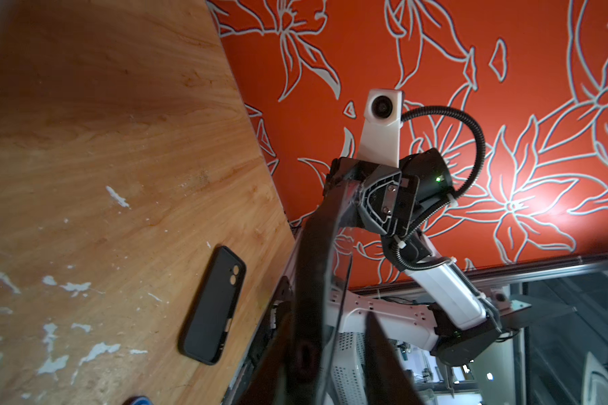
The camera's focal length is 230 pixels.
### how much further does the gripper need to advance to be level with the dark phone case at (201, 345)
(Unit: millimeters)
131 mm

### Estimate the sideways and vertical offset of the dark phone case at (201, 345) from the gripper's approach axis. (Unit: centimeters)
16.8 cm to the left / 22.1 cm down

